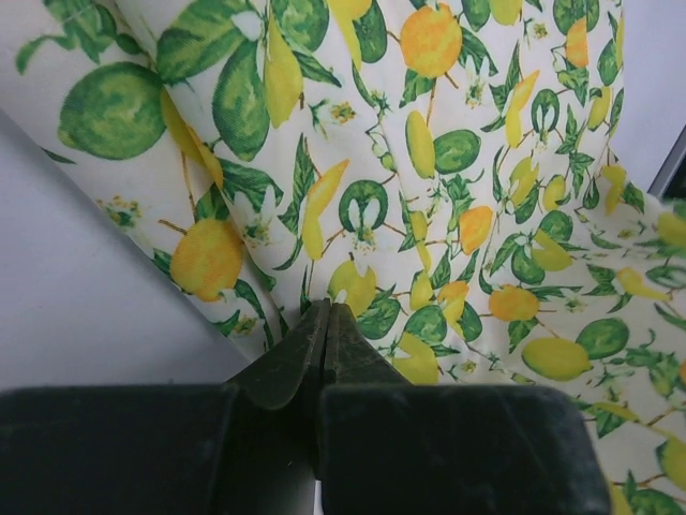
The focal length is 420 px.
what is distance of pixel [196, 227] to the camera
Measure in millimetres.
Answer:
104mm or so.
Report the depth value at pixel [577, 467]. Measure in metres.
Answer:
Depth: 0.030m.
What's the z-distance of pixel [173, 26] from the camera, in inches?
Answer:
It's roughly 3.2in from the lens.
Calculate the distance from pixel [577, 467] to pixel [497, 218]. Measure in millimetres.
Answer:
About 173mm apart.
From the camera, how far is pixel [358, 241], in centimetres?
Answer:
Depth: 13.8cm.
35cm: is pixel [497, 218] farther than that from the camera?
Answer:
no
